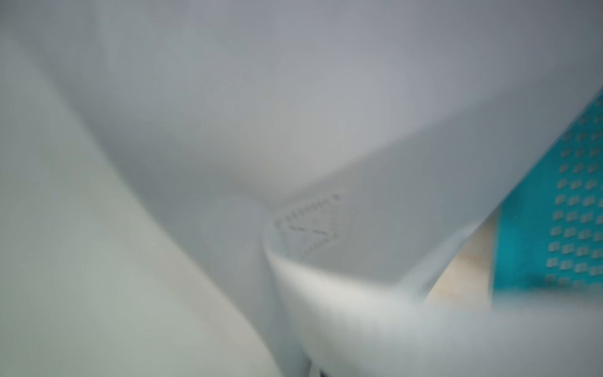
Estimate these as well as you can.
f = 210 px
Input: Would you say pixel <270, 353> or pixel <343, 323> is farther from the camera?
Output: pixel <270, 353>
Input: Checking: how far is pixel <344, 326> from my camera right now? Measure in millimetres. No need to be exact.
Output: 64
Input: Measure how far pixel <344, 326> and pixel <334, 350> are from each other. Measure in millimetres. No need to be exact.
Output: 15
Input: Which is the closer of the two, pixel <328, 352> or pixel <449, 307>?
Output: pixel <449, 307>
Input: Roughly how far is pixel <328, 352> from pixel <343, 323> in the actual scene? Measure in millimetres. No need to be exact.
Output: 27
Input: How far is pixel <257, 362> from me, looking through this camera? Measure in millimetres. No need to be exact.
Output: 67
